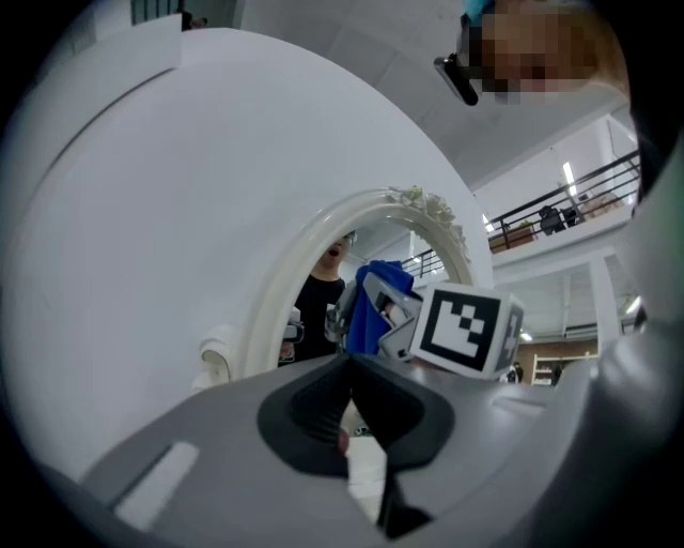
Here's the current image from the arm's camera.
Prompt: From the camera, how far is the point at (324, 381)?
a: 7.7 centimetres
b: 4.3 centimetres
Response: a

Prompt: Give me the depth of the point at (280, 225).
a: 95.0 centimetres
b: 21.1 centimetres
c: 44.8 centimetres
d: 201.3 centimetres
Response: b

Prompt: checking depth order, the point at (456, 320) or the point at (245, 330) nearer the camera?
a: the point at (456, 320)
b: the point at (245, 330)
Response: a

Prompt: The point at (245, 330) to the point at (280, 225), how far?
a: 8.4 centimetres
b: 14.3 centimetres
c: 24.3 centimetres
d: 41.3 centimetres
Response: b

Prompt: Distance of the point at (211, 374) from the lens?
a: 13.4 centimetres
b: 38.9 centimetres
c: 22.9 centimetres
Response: a

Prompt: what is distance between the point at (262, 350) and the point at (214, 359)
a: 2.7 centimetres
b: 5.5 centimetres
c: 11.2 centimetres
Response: b

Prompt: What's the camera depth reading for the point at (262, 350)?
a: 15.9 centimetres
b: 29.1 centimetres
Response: a

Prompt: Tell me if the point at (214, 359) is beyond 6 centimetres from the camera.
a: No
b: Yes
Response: b

